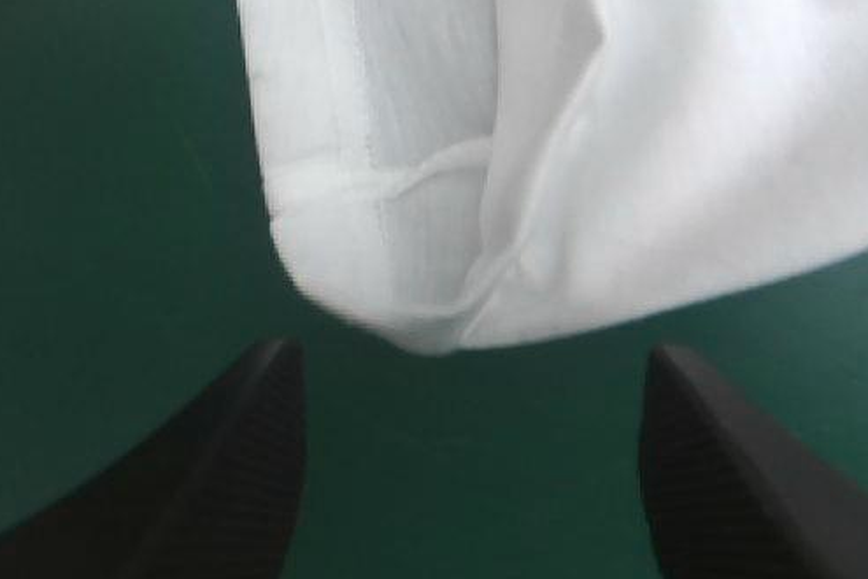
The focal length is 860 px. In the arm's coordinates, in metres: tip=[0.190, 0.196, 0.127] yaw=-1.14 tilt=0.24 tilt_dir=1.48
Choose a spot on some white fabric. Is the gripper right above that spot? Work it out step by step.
White fabric: at (598, 60)
Going straight down, the gripper lands at: (518, 291)
Error right in the image ≈ 0.013 m
Error up in the image ≈ 0.046 m
Image right, in the arm's axes = (cos(yaw), sin(yaw)) = (cos(-1.14), sin(-1.14)) = (0.418, -0.909)
Image up, in the arm's axes = (-sin(yaw), cos(yaw)) = (0.909, 0.418)
Move = error right × image right + error up × image up = 0.013 × (0.418, -0.909) + 0.046 × (0.909, 0.418) = (0.047, 0.007) m
Target = tip + move = (0.190, 0.196) + (0.047, 0.007) = (0.237, 0.203) m
Length of the move = √(0.047² + 0.007²) = 0.048 m
Lined up (within 0.02 m)? 0.048 ≥ 0.02, so no
